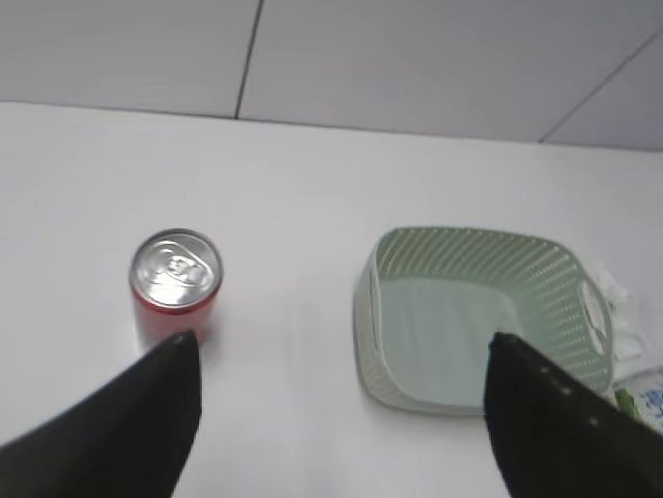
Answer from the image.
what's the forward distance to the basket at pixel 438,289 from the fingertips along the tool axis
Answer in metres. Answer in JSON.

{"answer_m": 0.39}

